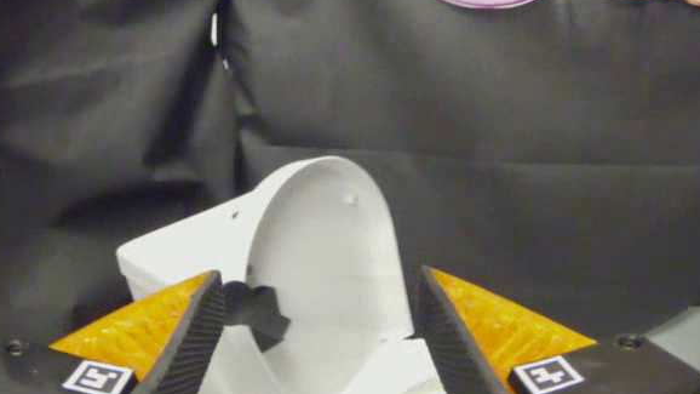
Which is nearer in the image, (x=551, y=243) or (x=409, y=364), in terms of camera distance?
(x=409, y=364)

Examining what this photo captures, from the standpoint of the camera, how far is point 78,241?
0.44 metres

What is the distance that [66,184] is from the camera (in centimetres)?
41.5

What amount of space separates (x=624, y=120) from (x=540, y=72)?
211 millimetres

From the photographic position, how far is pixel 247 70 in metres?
0.70

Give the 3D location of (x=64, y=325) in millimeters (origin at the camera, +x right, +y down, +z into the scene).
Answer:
(-367, 220, 403)

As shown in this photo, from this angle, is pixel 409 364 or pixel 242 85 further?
pixel 242 85

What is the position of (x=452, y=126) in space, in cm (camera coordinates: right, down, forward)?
(18.8, -14.2, 69.8)

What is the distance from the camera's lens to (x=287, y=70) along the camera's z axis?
0.70 metres

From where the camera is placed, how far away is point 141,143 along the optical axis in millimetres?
500

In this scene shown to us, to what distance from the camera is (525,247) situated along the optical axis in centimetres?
75.3

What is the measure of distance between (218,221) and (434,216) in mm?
444

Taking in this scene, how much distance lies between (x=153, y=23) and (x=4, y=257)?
0.44 metres

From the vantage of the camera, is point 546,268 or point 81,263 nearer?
point 81,263

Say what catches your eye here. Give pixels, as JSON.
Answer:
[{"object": "small white glossy ceramic toilet", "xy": [223, 256]}]

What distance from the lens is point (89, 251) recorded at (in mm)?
453

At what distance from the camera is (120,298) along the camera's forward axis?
0.49 m

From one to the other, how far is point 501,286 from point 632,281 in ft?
1.10
